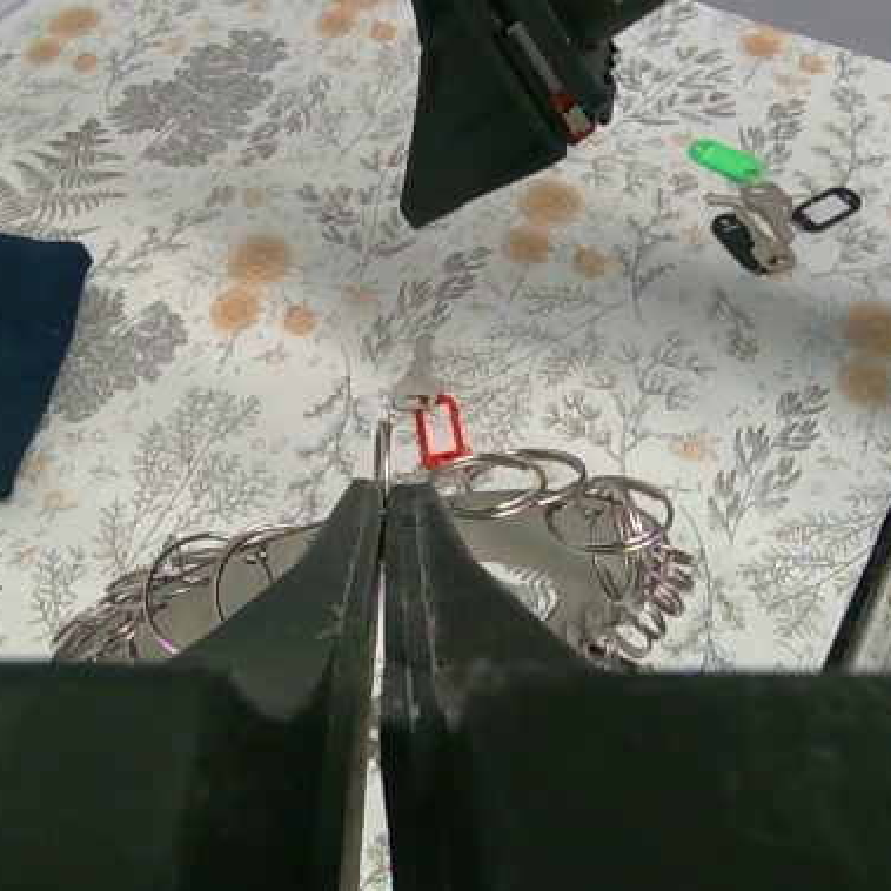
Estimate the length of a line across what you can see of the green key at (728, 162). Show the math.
True size ≈ 4.9 cm
Endpoints: (689, 147), (761, 175)
Size in pixels = √((761 - 689)² + (175 - 147)²) = 77 px
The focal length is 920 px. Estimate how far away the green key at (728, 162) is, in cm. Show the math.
Depth = focal length · true size / size in pixels = 920 · 4.9 / 77 = 58.5 cm
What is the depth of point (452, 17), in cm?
32.3
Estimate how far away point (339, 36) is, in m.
0.68
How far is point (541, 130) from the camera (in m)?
0.34
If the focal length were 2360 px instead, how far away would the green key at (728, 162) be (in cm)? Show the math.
Depth = focal length · true size / size in pixels = 2360 · 4.9 / 77 = 150.2 cm
